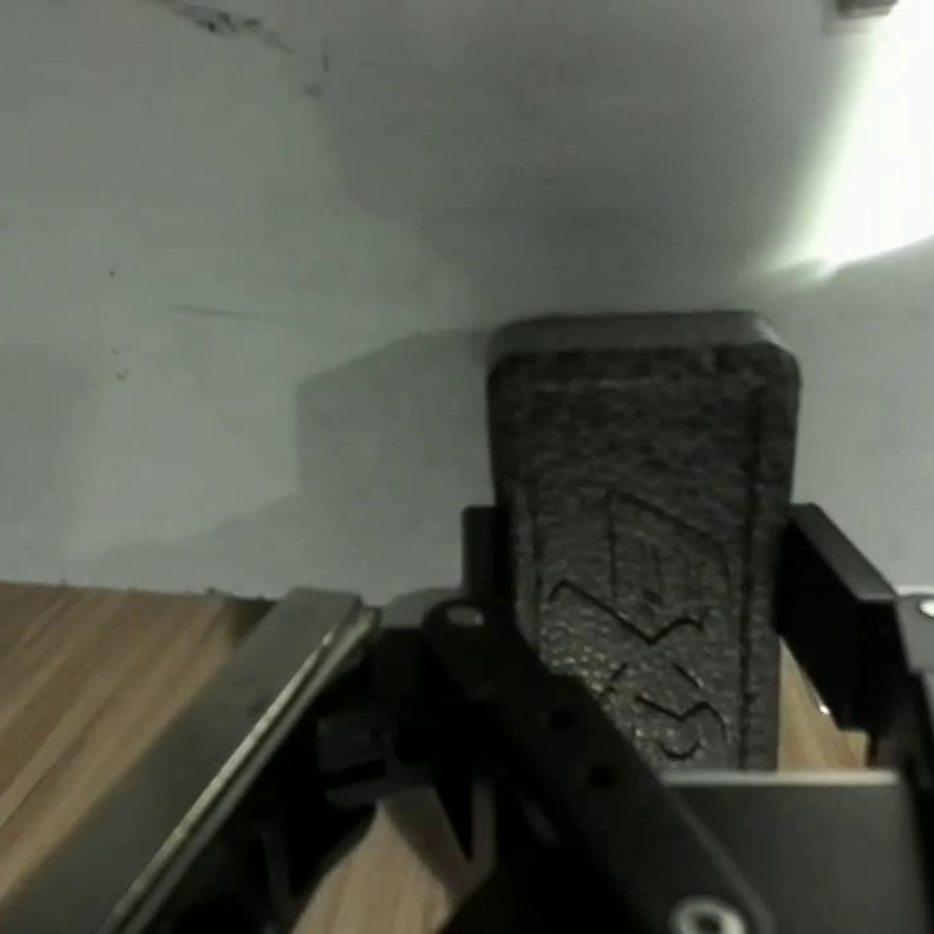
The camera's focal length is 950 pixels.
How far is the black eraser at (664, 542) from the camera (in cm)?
15.7
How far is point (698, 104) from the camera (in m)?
0.176
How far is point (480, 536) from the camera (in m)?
0.155
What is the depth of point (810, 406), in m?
0.194
